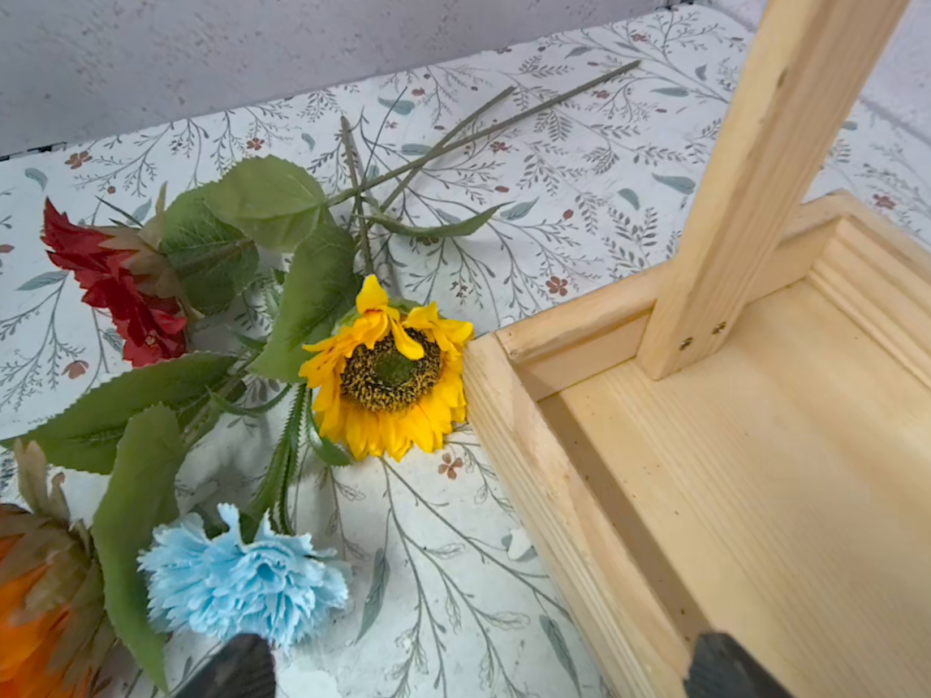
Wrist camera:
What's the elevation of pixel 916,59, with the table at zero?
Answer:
Approx. 2.5 cm.
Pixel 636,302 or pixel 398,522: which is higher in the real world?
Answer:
Pixel 636,302.
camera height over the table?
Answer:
Approx. 24.0 cm.
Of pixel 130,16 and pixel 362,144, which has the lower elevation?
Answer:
Pixel 362,144.
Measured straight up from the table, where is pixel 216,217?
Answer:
Approx. 4.6 cm.
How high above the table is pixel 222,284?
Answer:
Approx. 3.5 cm.
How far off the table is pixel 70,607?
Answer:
Approx. 5.6 cm.
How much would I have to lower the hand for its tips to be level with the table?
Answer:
Approx. 13.3 cm.
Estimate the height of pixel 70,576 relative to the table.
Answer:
Approx. 5.8 cm.
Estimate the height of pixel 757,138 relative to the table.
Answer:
Approx. 13.6 cm.
